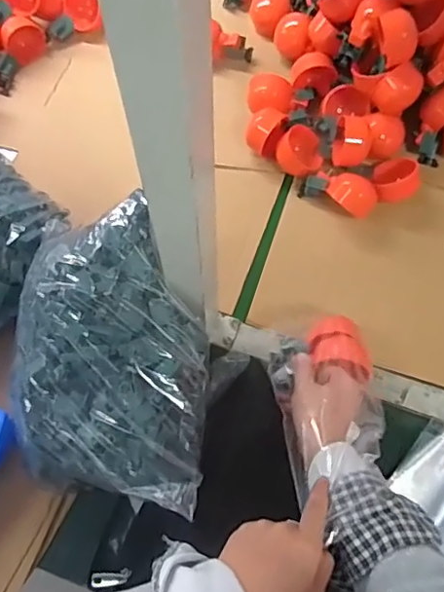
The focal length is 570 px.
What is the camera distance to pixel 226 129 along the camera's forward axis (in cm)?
80.1

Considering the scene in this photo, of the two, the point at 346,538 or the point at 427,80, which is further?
the point at 427,80

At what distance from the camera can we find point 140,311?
54.8 centimetres

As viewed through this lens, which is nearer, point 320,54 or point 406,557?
point 406,557

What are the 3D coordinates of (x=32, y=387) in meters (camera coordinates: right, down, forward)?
(-0.183, 0.088, 0.539)

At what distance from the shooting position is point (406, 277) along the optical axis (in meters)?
0.738

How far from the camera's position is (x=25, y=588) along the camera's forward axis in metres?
0.604

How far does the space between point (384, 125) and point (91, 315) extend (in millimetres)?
469

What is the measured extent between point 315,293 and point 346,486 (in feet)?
0.989

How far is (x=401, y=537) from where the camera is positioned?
436mm

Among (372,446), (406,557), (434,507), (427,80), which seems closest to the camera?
(406,557)

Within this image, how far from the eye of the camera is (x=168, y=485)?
50.1cm

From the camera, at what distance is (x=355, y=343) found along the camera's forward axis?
621 millimetres

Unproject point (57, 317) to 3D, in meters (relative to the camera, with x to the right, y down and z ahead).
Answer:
(-0.159, 0.021, 0.540)

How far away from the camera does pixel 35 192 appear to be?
69.7 cm

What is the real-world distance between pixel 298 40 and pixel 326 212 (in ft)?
0.882

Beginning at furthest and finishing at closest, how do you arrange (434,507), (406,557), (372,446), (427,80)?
(427,80)
(434,507)
(372,446)
(406,557)

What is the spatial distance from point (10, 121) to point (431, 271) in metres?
0.636

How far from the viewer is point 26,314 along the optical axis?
565 mm

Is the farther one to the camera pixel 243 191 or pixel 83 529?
pixel 243 191

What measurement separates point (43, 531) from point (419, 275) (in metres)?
0.549

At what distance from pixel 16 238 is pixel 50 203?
0.241 ft

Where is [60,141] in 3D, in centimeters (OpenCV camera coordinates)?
(-23.5, -22.4, 81.5)
